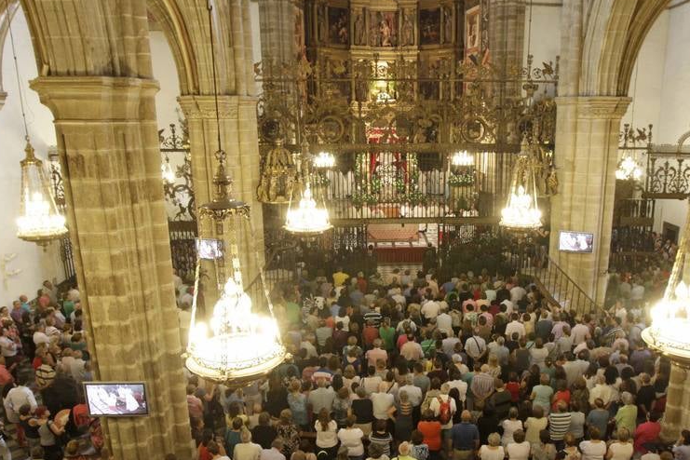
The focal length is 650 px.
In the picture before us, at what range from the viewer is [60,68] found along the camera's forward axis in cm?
630

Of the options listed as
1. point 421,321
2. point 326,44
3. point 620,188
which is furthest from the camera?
point 326,44

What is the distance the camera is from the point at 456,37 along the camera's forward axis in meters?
22.3

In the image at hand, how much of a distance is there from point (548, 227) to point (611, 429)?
25.8 feet

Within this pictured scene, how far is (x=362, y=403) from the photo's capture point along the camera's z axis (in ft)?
24.6

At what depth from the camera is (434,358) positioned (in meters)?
9.19

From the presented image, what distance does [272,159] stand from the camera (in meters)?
11.8

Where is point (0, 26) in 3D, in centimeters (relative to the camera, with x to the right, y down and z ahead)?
(-640, -379, 1326)

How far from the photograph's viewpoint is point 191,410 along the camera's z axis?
26.7 feet

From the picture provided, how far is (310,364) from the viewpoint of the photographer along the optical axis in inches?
354

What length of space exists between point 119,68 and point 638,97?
17816 millimetres

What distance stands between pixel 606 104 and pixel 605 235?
100 inches

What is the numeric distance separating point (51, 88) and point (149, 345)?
266cm

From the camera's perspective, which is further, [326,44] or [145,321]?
[326,44]

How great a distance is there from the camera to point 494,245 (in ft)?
50.8

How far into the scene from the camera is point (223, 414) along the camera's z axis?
8647mm

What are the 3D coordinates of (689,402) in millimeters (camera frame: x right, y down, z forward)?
(4165, 2083, 7394)

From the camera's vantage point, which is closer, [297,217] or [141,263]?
[141,263]

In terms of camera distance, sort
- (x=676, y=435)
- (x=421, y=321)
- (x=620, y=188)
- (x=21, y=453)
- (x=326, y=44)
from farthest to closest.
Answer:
(x=326, y=44), (x=620, y=188), (x=421, y=321), (x=21, y=453), (x=676, y=435)

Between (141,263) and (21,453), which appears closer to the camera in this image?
(141,263)

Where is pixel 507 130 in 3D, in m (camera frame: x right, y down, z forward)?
(3.73, -2.25, 14.76)

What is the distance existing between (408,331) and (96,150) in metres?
5.29

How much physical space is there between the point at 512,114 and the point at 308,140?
14.2 ft
